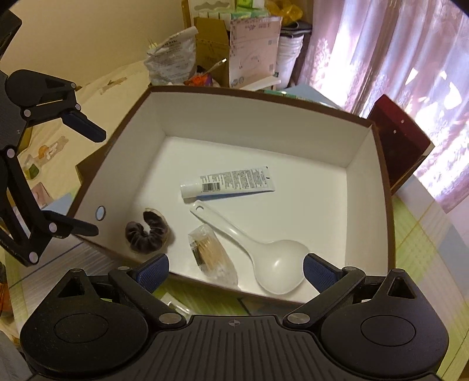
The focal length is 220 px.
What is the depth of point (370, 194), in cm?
23.6
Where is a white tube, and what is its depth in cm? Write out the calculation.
Location: (253, 180)
Edges: (180, 186), (270, 178)
Size in pixels = sqrt((270 - 180)^2 + (186 - 178)^2) = 90 px
Physical size ≈ 13.4 cm
Depth = focal length * physical size / size in pixels = 220 * 13.4 / 90 = 32.8 cm
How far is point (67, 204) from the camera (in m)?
0.312
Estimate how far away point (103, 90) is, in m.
1.019
